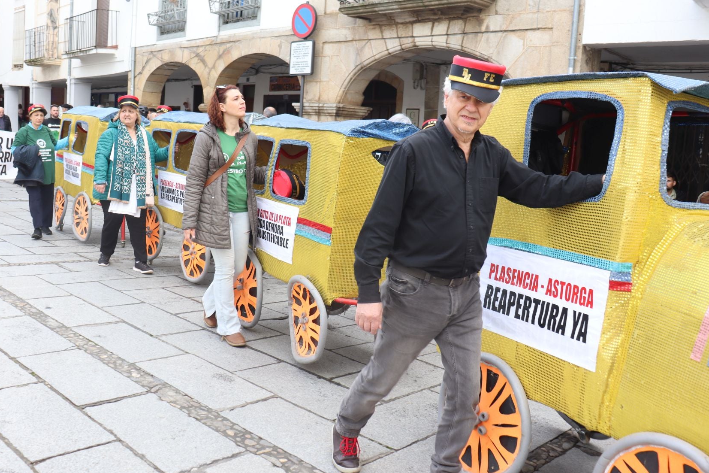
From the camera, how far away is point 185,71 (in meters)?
20.1

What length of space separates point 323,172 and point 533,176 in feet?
6.65

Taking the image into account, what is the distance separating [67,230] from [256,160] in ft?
18.6

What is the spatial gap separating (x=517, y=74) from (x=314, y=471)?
777cm

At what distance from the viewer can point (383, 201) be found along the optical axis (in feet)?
8.90

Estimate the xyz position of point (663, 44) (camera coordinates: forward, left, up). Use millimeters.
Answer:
(8609, -3906, 2430)

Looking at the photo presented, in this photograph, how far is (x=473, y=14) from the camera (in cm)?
1011

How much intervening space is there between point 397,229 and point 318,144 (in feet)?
6.59

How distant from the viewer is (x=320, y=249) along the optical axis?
4625 millimetres

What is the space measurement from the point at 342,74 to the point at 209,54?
171 inches

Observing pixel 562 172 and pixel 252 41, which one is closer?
pixel 562 172

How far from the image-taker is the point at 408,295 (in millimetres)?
2808

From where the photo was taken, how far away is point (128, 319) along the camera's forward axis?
5.50 m

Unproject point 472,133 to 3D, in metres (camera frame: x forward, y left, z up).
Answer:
(2.76, -0.48, 0.42)

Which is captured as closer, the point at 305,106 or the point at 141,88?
the point at 305,106

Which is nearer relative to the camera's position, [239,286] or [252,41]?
[239,286]

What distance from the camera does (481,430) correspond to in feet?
10.4

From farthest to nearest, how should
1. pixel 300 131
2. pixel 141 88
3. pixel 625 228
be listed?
1. pixel 141 88
2. pixel 300 131
3. pixel 625 228

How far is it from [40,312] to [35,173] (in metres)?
3.85

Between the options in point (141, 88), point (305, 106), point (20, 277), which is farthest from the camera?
point (141, 88)

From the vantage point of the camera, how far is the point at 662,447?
93.3 inches

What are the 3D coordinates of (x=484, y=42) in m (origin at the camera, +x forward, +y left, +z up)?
(10.06, -1.94, 2.89)

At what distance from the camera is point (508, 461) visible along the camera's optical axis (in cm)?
302
